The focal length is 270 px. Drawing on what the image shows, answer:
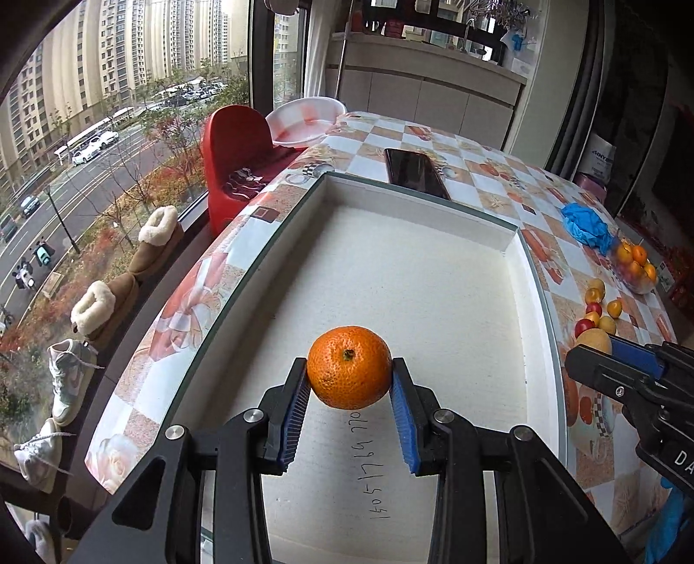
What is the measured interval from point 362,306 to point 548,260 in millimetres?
254

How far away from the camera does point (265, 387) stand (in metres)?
0.145

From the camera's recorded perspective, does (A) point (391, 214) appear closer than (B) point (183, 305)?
No

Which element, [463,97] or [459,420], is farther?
[463,97]

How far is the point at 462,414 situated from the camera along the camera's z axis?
0.474 feet

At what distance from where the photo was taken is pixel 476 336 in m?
0.184

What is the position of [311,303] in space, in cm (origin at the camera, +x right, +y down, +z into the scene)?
(-2.8, 0.5, 18.8)

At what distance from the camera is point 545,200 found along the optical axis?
1.270 ft

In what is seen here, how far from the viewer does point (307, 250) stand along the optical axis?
8.77 inches

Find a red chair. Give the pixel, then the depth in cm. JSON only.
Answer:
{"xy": [237, 152], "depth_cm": 74.4}

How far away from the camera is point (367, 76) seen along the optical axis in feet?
3.812

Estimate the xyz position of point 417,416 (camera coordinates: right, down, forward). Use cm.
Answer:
(2.2, 3.9, 8.0)

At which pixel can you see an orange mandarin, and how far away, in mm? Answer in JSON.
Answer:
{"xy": [349, 367], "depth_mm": 102}

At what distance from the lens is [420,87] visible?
116.1 centimetres

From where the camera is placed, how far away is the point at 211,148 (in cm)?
64.4

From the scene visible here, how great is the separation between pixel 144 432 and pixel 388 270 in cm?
21.6

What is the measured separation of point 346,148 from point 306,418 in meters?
0.388

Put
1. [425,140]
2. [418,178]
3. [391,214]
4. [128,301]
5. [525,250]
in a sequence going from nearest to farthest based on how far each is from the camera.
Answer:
1. [525,250]
2. [391,214]
3. [418,178]
4. [425,140]
5. [128,301]

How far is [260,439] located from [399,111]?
172.7cm

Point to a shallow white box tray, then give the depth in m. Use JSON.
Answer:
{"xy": [417, 282], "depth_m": 0.212}
